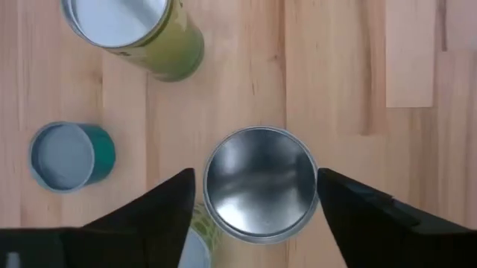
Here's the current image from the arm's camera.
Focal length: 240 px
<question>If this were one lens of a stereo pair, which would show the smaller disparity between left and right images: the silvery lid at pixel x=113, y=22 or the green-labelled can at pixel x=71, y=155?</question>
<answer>The green-labelled can.</answer>
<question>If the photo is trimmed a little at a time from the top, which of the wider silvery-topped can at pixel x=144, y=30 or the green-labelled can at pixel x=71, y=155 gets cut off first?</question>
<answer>The wider silvery-topped can.</answer>
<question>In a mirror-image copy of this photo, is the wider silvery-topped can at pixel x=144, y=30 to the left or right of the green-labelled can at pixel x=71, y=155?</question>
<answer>Left.</answer>
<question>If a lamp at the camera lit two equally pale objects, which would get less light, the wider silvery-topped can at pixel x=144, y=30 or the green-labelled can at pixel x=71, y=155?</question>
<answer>The green-labelled can.</answer>
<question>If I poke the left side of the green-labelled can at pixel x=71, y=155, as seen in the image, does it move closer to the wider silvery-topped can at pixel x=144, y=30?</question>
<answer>Yes.</answer>
